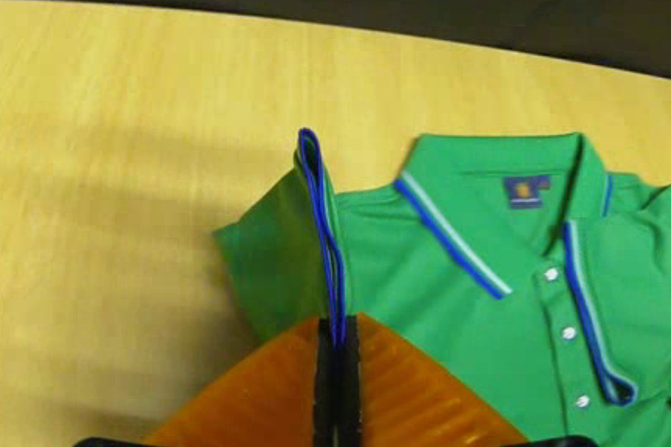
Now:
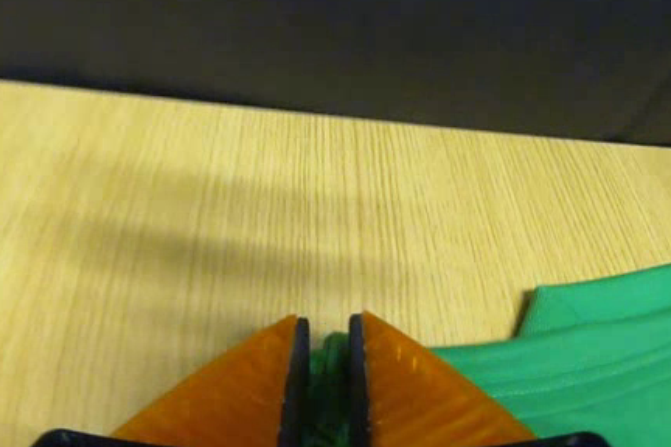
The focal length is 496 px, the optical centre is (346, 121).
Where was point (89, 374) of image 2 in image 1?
[140, 171]
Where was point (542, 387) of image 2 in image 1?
[418, 191]
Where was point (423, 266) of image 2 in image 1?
[347, 114]
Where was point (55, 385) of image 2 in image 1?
[118, 179]
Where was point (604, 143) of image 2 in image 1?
[497, 50]
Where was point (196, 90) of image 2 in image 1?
[205, 5]
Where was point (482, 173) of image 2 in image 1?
[395, 62]
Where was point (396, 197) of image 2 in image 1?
[334, 73]
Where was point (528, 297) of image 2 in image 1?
[412, 144]
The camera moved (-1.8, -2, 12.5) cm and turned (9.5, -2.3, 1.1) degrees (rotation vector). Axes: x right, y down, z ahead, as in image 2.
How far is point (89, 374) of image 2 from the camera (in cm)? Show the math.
Same point in image 1: (140, 171)
Lens distortion: too large to triangulate
Depth: about 12.9 cm
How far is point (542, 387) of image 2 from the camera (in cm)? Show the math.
Same point in image 1: (418, 191)
Lens distortion: too large to triangulate
Depth: about 14.9 cm
